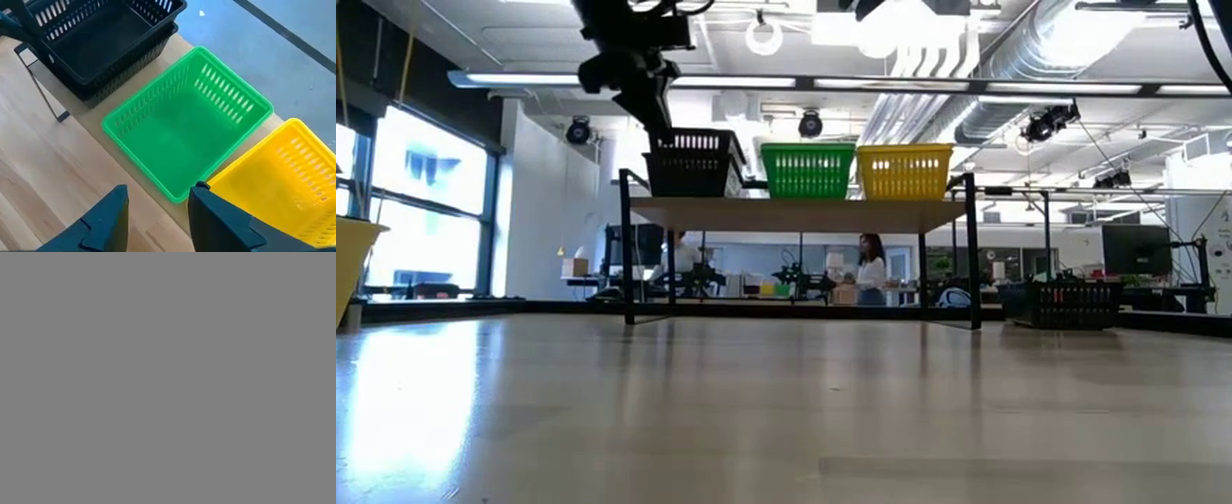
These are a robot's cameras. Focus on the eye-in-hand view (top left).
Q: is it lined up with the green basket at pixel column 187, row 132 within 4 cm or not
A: No
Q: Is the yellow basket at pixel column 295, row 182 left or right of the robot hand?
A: Right
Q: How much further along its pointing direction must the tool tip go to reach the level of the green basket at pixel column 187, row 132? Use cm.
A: 22.6 cm
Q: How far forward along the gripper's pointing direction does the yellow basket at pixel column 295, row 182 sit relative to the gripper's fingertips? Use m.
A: 0.185 m
